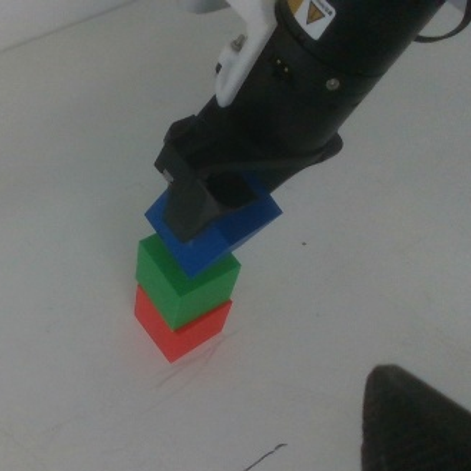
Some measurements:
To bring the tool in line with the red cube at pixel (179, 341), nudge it right.
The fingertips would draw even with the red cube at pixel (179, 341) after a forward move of 31 cm.
